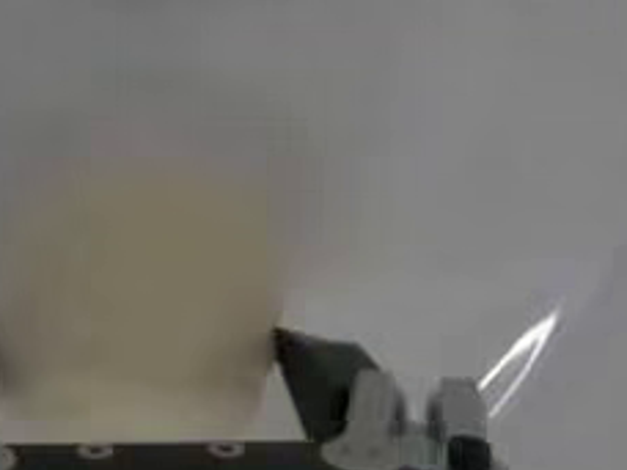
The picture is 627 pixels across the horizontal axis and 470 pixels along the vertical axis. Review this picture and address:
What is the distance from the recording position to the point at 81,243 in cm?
22.6

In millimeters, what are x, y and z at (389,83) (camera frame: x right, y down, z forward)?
(20, -43, 265)

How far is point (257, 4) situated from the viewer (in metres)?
0.24

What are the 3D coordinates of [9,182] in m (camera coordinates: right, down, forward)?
(-0.076, -0.013, 0.220)

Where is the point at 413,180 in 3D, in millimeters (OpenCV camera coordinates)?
(27, -16, 275)

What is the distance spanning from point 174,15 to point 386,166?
77 millimetres

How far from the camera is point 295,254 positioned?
0.26 meters

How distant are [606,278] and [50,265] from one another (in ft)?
0.59

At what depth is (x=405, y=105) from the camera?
0.27 meters

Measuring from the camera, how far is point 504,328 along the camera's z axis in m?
0.30

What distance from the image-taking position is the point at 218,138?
0.24 metres

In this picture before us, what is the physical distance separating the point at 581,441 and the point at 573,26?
0.14 meters

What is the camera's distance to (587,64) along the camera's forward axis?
0.931 feet

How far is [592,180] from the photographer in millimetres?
294

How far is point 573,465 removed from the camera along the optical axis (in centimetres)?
33.7
